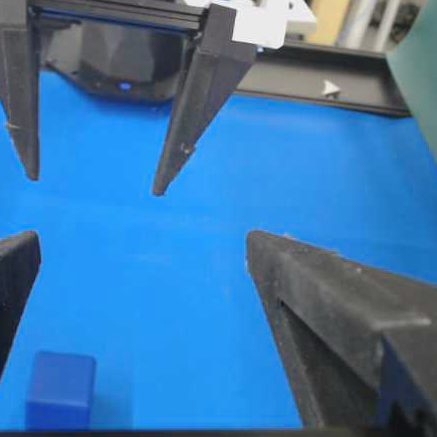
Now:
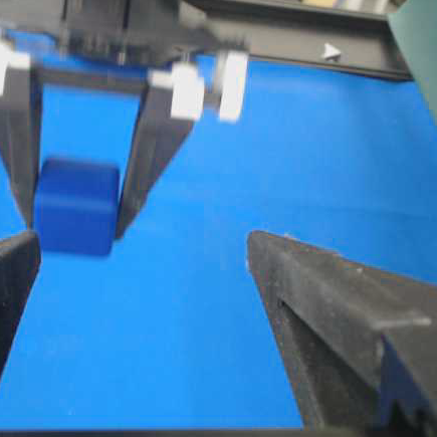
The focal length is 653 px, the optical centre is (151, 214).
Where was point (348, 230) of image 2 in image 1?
hidden
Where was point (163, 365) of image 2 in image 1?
[167, 392]
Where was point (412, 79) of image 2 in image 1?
[410, 116]
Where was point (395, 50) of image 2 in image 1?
[393, 87]
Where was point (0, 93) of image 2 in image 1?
moved
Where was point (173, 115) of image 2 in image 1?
moved
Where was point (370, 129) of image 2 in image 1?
[369, 163]
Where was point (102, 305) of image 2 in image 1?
[108, 333]
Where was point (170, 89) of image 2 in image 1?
moved
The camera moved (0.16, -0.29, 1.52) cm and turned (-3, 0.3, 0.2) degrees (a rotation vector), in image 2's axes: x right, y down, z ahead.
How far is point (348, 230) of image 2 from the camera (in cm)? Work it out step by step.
In image 1: hidden, so can't triangulate
Estimated depth ≈ 57.9 cm
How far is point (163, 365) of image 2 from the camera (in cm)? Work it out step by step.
In image 1: (167, 392)
Lens distortion: small
Without the rotation = (167, 392) rotated by (3, -0.3, -0.2) degrees = (164, 356)
Disparity in y = 356 - 365 = -9 px, too small to triangulate
Estimated depth ≈ 44.7 cm
